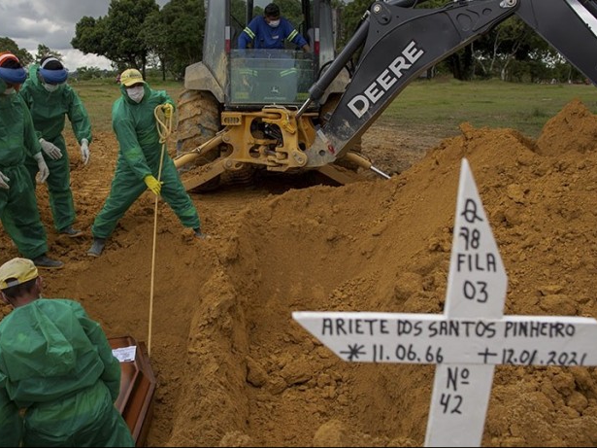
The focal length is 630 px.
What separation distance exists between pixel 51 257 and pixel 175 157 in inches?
96.8

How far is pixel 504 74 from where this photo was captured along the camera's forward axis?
1564 inches

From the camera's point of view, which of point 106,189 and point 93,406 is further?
point 106,189

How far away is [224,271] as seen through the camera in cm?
500

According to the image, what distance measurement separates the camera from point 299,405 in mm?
3914

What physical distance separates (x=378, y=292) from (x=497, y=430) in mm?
1862

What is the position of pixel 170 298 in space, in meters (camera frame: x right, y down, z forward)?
(-1.07, 0.63, 5.25)

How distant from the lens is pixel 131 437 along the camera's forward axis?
3.20m

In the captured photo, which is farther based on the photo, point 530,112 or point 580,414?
point 530,112

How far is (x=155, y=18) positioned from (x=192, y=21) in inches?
218

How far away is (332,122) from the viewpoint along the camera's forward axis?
6.86 m

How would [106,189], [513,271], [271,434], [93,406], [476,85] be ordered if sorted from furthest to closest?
1. [476,85]
2. [106,189]
3. [513,271]
4. [271,434]
5. [93,406]

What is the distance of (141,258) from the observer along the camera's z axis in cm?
581

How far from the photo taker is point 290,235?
579cm

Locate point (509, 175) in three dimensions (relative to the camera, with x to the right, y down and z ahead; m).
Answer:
(1.73, -0.40, 5.31)

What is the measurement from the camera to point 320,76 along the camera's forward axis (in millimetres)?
7427

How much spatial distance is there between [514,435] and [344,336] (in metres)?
1.26

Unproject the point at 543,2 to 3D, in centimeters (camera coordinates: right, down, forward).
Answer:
(214, -194, 568)

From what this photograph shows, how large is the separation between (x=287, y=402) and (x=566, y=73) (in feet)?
145

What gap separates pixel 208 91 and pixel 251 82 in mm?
838

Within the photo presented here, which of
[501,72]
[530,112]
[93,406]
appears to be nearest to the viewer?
[93,406]

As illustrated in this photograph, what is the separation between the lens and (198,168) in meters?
8.32

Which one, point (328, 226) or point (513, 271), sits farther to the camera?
point (328, 226)
